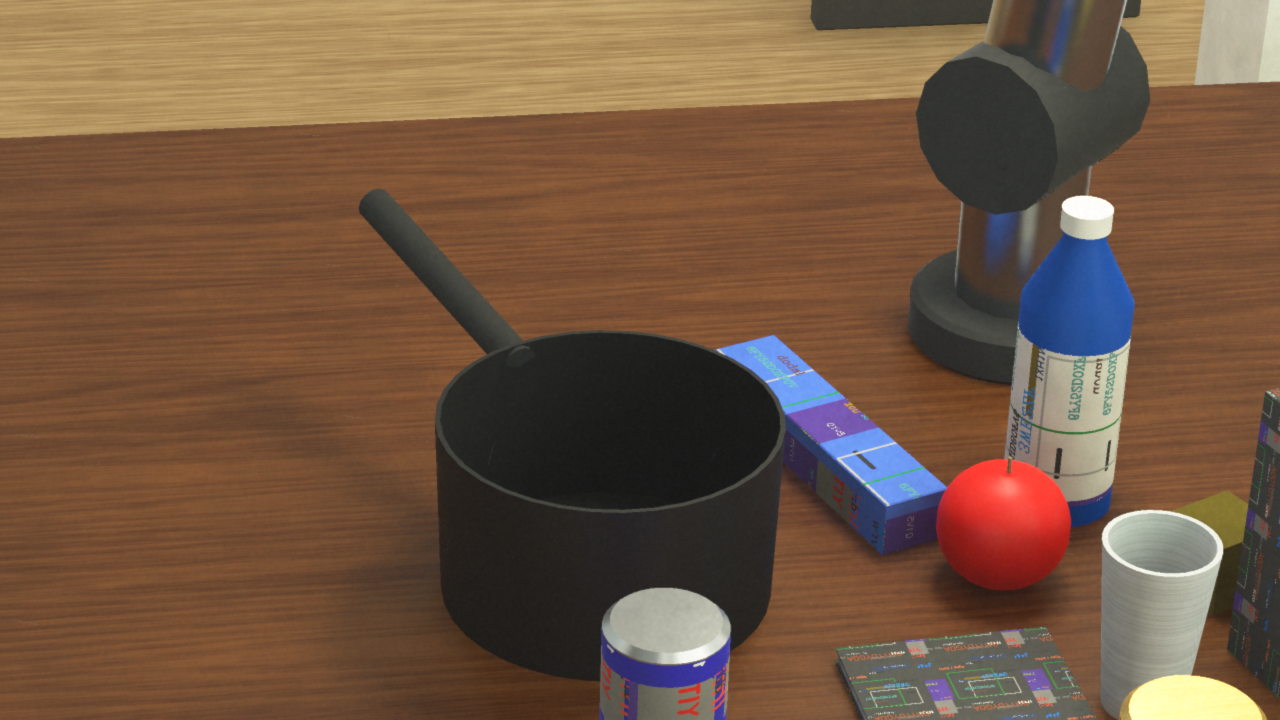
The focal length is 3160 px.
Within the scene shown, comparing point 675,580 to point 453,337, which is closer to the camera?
point 675,580

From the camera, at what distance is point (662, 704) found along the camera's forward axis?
1600 millimetres

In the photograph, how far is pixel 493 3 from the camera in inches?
163.00

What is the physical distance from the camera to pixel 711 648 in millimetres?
1597

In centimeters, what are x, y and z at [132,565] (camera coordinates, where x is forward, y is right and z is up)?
(186.0, -29.9, -12.1)

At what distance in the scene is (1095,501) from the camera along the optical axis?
1.922 meters

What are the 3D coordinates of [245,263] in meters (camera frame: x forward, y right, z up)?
(2.184, -0.273, 0.067)

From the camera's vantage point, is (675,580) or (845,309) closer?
(675,580)

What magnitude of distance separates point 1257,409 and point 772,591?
15.44 inches

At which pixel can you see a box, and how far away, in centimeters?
(845,452), 192.3 centimeters

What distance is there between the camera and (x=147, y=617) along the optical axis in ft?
5.953

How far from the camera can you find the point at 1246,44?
3.162m

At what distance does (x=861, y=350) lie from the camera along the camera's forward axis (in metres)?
2.103

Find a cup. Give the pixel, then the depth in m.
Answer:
[1153,598], 1.698 m

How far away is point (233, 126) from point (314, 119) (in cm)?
9.8

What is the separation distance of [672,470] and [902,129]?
1.850ft

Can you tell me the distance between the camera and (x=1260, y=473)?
174.8cm

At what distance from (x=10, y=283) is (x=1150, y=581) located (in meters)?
0.856

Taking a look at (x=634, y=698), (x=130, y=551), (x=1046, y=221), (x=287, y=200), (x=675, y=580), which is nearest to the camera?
(x=634, y=698)
